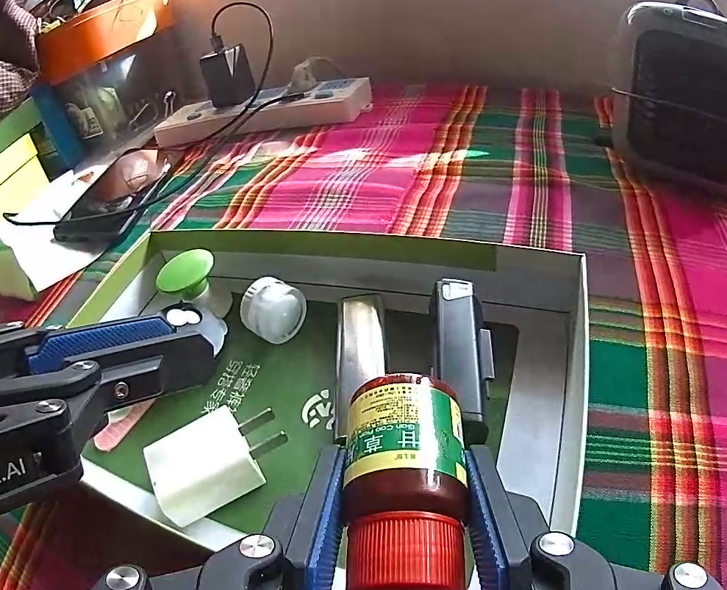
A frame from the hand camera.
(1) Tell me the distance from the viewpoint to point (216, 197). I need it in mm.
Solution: Maybe 337 mm.
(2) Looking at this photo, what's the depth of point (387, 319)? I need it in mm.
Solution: The depth is 212 mm.
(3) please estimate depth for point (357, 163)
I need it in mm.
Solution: Approximately 345 mm.
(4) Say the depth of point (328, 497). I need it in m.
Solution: Looks like 0.094 m.
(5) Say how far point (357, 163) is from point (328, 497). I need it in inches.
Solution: It comes to 11.5 in.
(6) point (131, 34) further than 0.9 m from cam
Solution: no
